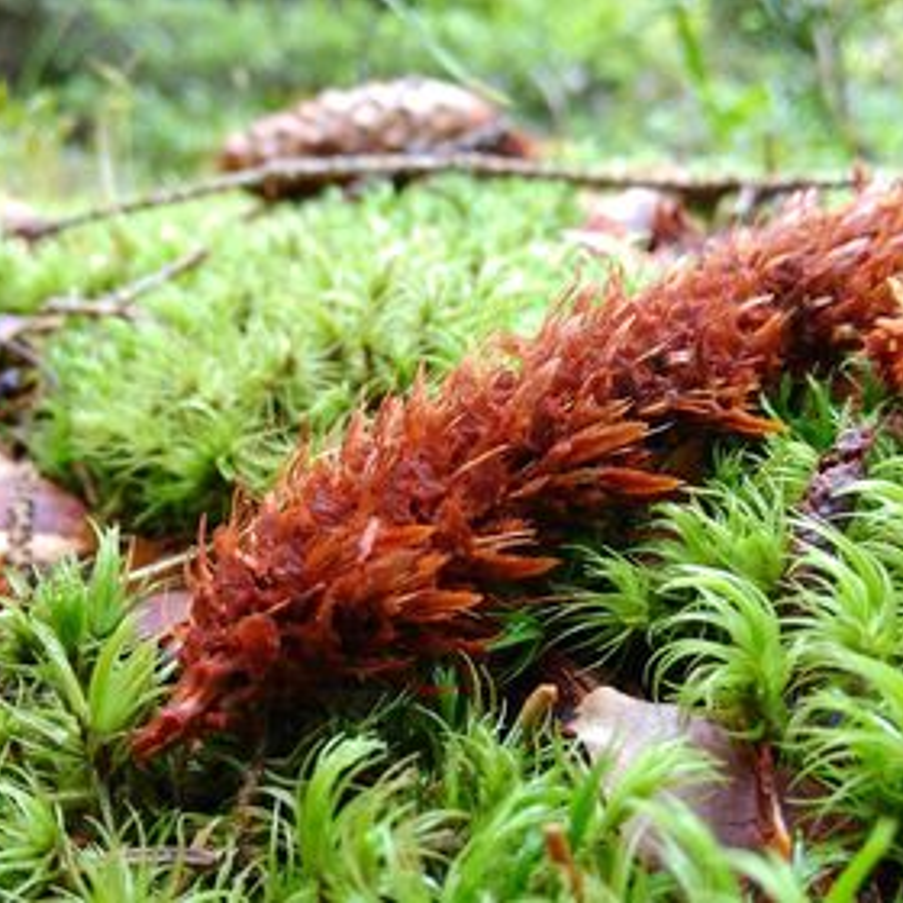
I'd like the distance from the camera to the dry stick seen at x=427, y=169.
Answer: 27.6 centimeters.
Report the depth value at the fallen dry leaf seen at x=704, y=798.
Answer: It's roughly 14.1 centimeters from the lens.
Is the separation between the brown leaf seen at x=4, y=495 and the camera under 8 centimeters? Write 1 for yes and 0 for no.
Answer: 0
